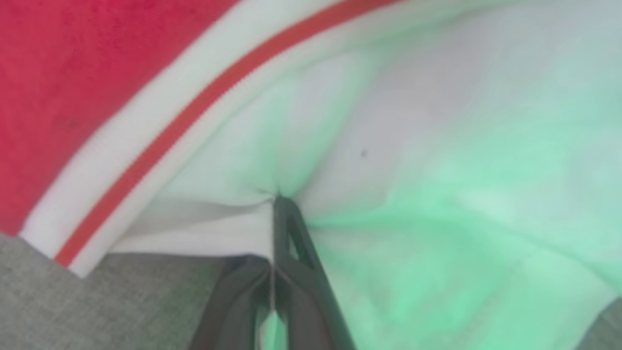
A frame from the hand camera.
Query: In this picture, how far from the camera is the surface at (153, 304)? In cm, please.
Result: 9.7cm.
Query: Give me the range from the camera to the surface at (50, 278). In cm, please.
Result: 9.3cm.
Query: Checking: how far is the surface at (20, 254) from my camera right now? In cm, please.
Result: 9.0cm.
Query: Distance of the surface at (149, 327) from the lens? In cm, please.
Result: 9.8cm.
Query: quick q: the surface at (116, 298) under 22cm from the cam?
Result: Yes.
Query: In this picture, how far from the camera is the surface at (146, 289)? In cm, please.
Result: 9.6cm.
